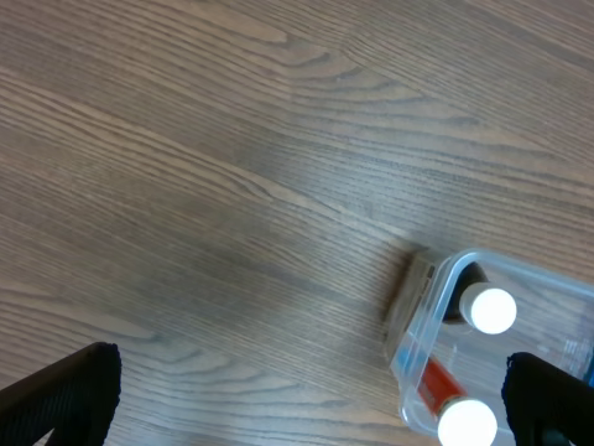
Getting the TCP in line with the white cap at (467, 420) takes 3.6 in to the right and 5.1 in down.
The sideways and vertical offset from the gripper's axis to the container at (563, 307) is 9.5 in to the right and 6.5 in down.
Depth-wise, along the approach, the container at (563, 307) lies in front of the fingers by 9.3 in.
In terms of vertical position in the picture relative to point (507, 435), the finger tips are further up.
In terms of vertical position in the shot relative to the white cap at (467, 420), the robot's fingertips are further up.
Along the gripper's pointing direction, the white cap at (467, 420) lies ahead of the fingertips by 3.4 in.
